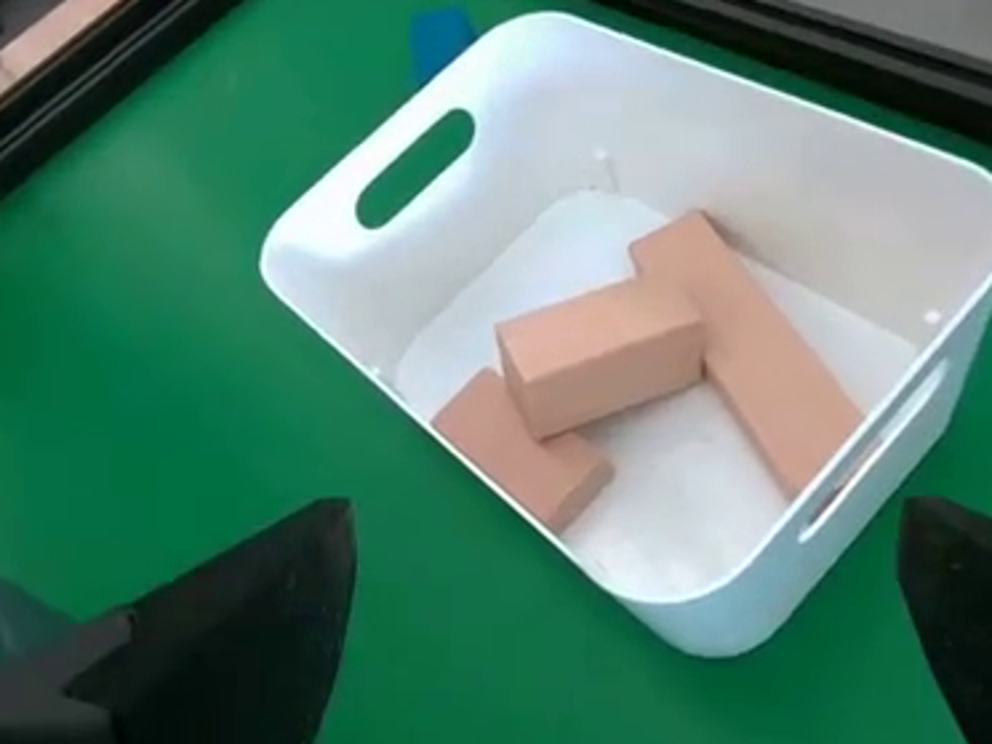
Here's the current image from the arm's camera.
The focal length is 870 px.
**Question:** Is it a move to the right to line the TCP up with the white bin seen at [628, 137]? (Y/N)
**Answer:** Y

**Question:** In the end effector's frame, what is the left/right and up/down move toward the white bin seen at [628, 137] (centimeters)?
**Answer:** In the tool frame, pointing the fingers straight at the white bin seen at [628, 137] calls for a shift of 2.2 cm to the right and 2.9 cm up.

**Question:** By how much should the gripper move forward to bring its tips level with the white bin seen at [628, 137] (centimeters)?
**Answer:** The gripper's remaining advance to be level with the white bin seen at [628, 137] is 23.5 cm.

